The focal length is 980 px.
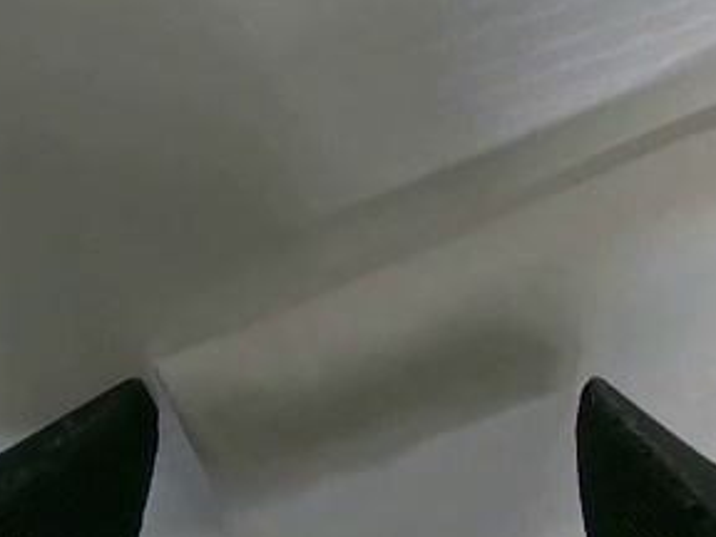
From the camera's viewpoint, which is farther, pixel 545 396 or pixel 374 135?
pixel 545 396

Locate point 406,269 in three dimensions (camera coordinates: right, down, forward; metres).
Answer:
(0.008, 0.000, 0.153)

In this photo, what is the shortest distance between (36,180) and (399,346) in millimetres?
61

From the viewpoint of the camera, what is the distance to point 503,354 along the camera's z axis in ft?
0.540

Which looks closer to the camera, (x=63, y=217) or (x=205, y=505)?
(x=63, y=217)

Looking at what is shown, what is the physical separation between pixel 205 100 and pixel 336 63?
1.9 cm

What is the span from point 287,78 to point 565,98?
0.043 metres

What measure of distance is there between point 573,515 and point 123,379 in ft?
0.295

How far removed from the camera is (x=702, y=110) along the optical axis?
0.508 feet

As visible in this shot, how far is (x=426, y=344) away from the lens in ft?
0.524

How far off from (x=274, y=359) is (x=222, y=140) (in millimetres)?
36

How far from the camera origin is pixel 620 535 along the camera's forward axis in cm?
11.5

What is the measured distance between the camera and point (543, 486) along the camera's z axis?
0.179 metres

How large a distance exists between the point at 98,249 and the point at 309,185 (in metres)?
0.031

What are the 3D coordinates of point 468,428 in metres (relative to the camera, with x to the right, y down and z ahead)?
(0.019, 0.028, 0.169)

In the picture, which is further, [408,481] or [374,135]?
[408,481]

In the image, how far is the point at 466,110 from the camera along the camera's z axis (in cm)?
14.5

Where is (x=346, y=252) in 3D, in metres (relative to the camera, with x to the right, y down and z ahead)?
(-0.002, -0.002, 0.150)

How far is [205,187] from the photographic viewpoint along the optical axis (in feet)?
0.458

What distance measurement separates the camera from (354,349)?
0.157 metres

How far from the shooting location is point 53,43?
0.416 ft
